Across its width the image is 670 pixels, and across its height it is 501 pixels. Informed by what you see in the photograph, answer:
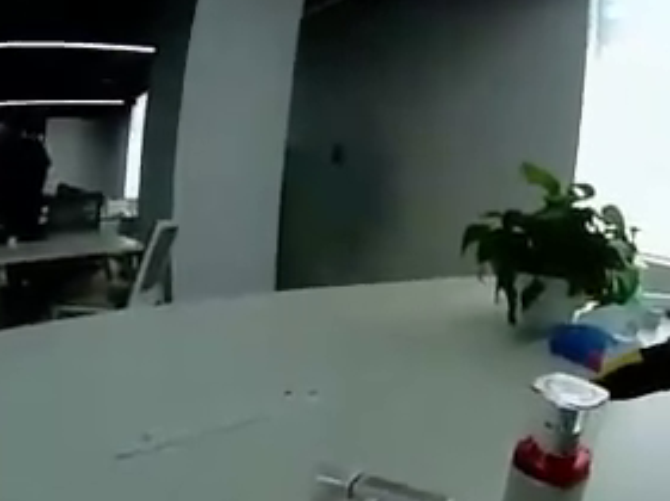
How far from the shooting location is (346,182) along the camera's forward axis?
3.66 metres

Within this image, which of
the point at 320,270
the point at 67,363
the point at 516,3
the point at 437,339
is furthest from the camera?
the point at 320,270

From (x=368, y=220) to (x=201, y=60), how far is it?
5.127 feet

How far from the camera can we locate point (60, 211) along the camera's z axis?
11.046 feet

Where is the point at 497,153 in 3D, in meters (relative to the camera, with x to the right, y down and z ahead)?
(0.895, -0.579, 2.760)

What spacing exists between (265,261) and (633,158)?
2.21 m

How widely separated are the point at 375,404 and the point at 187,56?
2.67 metres

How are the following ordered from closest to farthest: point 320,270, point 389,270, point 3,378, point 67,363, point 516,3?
point 3,378
point 67,363
point 516,3
point 389,270
point 320,270

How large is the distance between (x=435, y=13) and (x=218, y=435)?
324.5 cm

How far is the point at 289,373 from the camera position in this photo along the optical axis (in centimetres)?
70.3

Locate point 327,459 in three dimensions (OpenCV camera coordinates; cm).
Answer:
(-1.0, 20.1, 46.3)

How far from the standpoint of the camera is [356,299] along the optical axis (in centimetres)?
122.8

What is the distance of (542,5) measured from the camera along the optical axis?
2.53 meters

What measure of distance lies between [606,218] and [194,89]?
94.82 inches

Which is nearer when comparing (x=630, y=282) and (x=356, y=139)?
(x=630, y=282)

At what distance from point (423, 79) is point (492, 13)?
2.099ft

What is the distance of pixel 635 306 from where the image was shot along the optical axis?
1.10 m

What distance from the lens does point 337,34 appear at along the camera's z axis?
3816mm

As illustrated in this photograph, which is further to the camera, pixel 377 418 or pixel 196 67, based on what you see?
pixel 196 67

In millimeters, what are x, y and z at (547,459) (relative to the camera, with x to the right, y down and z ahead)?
(108, 105, 227)

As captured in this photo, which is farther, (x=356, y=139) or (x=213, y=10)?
(x=356, y=139)

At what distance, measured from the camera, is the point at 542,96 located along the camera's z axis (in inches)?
100.07

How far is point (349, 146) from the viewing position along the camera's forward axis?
3.65m
